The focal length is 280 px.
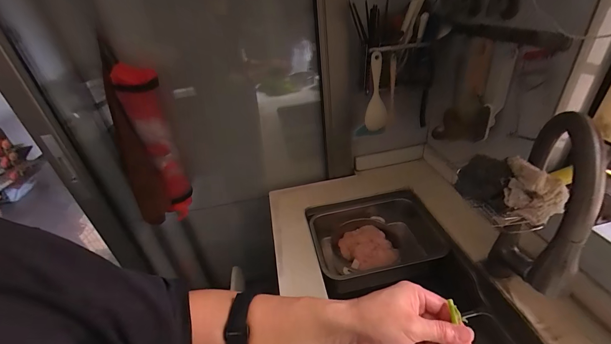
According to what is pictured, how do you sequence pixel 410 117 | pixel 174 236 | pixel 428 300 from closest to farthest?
1. pixel 428 300
2. pixel 410 117
3. pixel 174 236

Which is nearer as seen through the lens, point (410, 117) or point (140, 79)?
point (140, 79)

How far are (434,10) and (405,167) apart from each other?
521 millimetres

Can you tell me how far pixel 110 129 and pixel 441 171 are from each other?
110.0 centimetres

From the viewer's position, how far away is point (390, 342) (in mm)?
293

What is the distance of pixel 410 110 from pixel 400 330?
2.527ft

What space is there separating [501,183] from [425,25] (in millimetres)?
509

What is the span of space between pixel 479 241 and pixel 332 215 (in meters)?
0.60

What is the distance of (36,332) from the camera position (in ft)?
0.57

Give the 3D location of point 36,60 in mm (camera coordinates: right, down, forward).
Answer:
(-709, -294, 746)

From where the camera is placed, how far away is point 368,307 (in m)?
0.31

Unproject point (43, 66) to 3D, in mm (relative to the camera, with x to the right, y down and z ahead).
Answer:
(-699, -281, 753)

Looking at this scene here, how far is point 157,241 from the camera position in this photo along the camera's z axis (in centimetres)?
103.8

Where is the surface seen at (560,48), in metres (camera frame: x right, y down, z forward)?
(0.474, -0.230, 0.526)

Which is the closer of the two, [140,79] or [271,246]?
[140,79]

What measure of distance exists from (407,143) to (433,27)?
38.0 centimetres

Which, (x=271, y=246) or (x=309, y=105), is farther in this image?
(x=309, y=105)

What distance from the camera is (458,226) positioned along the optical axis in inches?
42.85

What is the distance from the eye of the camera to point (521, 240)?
586 mm

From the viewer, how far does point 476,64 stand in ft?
2.57

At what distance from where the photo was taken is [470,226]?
3.511 feet

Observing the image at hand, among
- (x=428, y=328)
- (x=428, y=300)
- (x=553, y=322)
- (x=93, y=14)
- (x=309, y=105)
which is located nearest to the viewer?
(x=428, y=328)

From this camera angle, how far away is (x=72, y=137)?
2.470 ft
